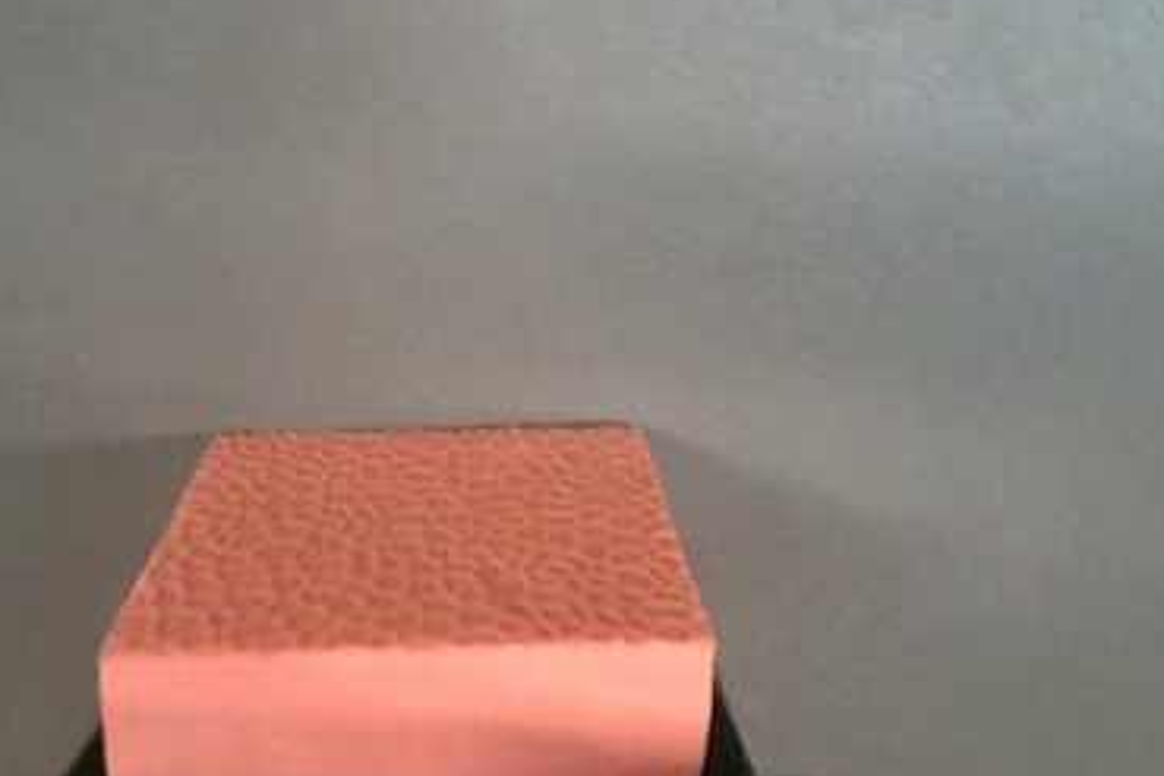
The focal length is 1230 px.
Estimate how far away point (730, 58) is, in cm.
16.5
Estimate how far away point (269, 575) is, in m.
0.128
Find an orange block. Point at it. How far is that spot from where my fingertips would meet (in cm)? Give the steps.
Where the fingertips would meet: pixel (424, 701), depth ≈ 16.4 cm
Orange block: pixel (411, 660), depth ≈ 11.4 cm
Forward = object depth - fingertip depth = 11.4 - 16.4 = -5.0 cm
Right of the fingertips ≈ 0.2 cm
Down from the fingertips ≈ -2.2 cm
Total distance = √(forward² + right² + down²) = √((-5.0)² + 0.2² + (-2.2)²) = 5.5 cm
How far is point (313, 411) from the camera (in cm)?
17.3
